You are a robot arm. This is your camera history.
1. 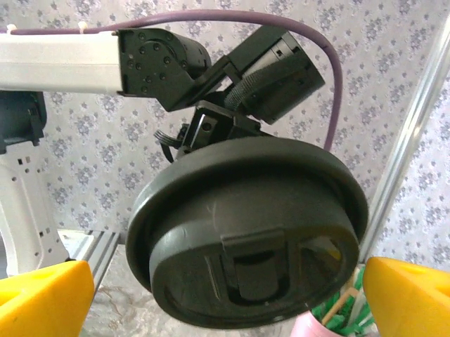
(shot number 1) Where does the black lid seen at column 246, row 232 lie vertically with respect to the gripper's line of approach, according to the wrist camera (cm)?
2.7 centimeters up

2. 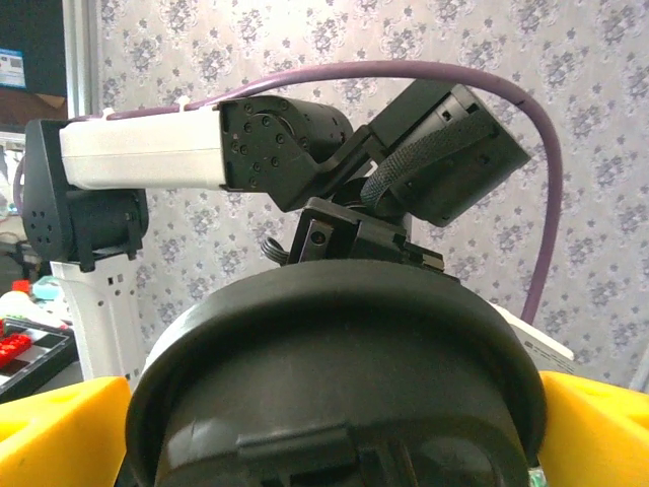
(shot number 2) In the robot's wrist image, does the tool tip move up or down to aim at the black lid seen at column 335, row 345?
Up

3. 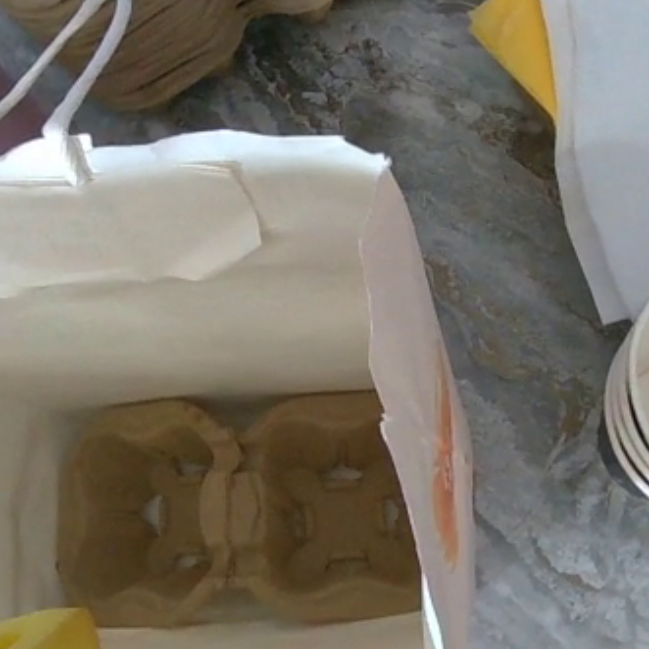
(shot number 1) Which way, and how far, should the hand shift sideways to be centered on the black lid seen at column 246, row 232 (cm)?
0.4 centimeters right

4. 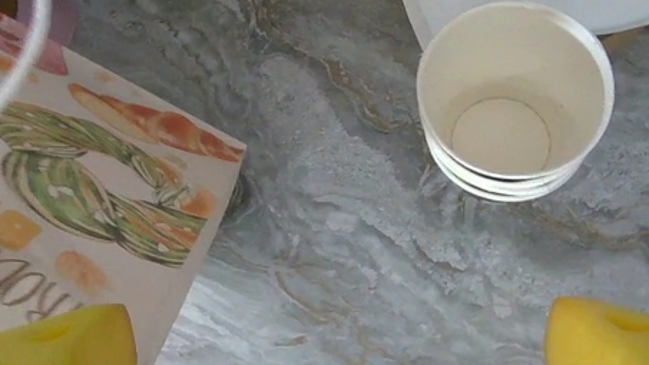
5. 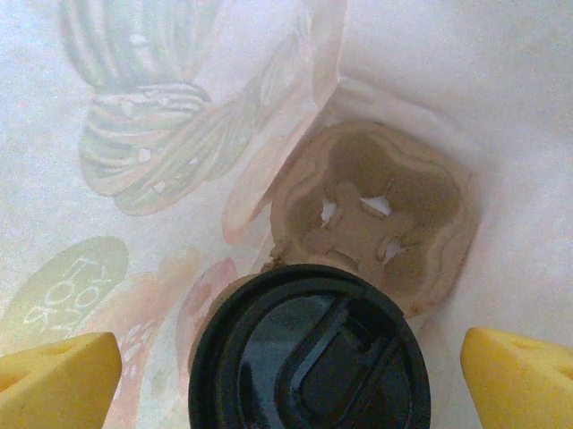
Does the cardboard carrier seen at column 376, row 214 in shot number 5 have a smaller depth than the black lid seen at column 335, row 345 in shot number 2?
No

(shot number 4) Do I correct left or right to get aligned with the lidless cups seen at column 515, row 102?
Right

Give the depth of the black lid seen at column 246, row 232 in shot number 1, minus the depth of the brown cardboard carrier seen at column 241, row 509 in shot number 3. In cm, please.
-28.0 centimeters

